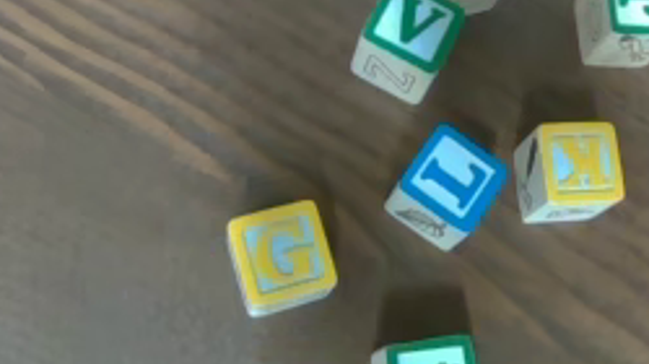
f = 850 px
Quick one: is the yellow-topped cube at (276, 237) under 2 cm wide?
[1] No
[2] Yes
1

